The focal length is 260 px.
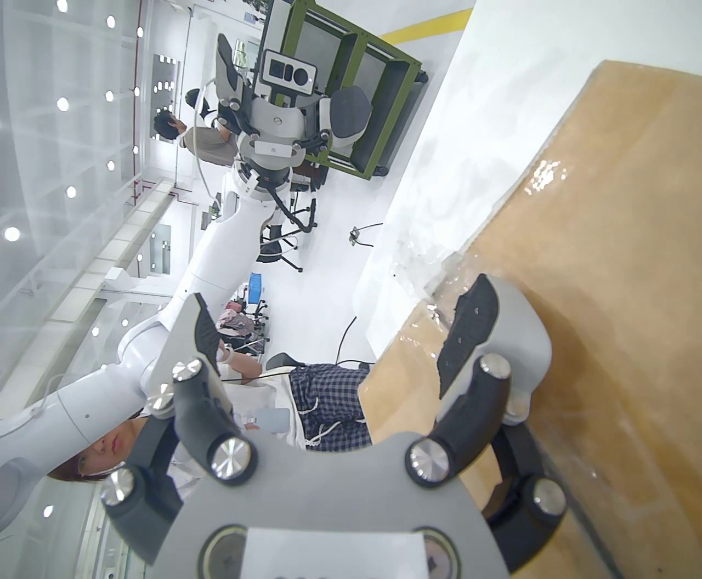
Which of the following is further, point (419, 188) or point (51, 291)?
point (51, 291)

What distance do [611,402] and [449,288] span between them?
0.078 m

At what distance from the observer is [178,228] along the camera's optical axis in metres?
5.382

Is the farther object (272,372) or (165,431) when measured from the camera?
(272,372)

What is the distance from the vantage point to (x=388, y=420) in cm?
18.0

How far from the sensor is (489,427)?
0.062 m

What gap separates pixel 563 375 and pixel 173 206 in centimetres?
655.1

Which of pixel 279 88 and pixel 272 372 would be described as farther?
pixel 272 372

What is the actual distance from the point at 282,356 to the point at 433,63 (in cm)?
174.4

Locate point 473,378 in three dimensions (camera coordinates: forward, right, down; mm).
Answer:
(69, 36, 26)

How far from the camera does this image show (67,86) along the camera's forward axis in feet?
11.288

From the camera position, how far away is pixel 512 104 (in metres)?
0.272

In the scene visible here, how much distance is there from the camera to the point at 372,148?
1.576 metres

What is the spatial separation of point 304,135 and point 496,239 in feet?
0.750

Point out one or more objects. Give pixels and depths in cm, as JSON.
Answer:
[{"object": "brown cardboard box", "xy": [603, 219], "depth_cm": 7.9}, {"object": "white tabletop", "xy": [466, 109], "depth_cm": 33.2}]

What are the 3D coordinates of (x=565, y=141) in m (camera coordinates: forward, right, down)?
(0.091, 0.085, -0.053)

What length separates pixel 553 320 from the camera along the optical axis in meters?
0.093

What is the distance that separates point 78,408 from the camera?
0.341 meters
